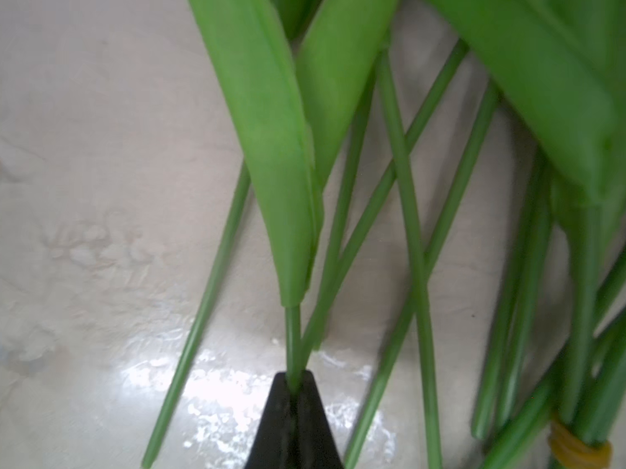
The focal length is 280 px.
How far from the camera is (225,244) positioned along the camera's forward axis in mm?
117

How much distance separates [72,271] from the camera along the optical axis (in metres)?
0.12

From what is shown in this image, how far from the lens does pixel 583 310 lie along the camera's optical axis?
0.09m

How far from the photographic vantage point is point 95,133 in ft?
0.37

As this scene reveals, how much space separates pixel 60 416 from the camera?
127 mm

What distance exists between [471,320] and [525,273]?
2.5 centimetres

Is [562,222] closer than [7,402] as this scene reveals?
Yes

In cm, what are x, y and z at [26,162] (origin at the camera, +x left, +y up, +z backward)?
(12.8, 3.0, -11.6)

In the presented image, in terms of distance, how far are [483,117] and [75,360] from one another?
0.20 meters

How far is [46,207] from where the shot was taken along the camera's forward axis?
11.8cm

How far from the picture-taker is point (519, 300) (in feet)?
0.36

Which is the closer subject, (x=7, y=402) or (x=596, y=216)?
(x=596, y=216)

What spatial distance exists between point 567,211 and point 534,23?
5.1cm

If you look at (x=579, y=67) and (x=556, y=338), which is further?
(x=556, y=338)

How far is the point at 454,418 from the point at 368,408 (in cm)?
3.4

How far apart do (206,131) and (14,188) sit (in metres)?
0.09

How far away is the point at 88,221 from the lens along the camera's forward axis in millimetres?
118

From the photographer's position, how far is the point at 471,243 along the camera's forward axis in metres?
0.11

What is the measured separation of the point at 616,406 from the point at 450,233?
66mm

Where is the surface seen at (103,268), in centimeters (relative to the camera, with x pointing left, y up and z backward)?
(9.4, -1.4, -11.9)

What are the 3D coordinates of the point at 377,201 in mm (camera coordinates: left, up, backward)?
(-24, 12, -111)
